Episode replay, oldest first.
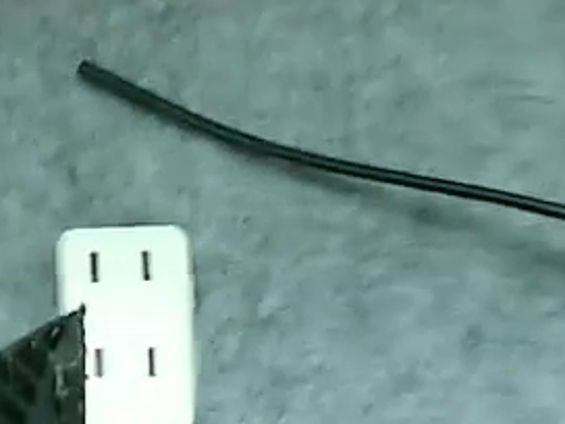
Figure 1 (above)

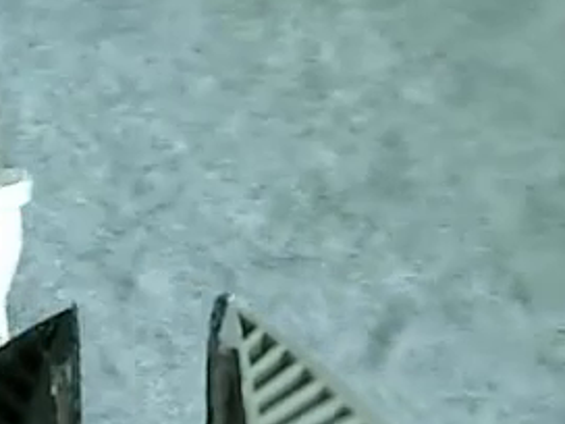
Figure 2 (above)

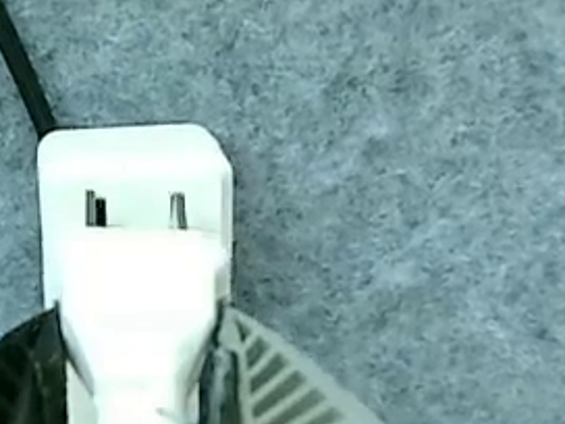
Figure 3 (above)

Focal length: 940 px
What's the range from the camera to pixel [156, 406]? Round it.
Its depth is about 12 cm.
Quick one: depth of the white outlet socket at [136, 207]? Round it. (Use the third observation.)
14 cm, roughly.
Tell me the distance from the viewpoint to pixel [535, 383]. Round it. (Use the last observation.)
Around 18 cm.
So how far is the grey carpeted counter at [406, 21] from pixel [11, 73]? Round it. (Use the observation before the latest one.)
It's about 7 cm.
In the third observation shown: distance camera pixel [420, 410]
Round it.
The camera is 18 cm from pixel [420, 410].
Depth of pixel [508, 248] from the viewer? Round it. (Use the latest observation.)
Its depth is about 17 cm.
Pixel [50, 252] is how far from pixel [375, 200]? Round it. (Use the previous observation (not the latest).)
Straight line: 6 cm.
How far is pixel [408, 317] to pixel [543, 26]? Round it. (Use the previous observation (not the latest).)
Around 6 cm.
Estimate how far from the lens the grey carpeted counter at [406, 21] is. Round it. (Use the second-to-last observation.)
Around 17 cm.
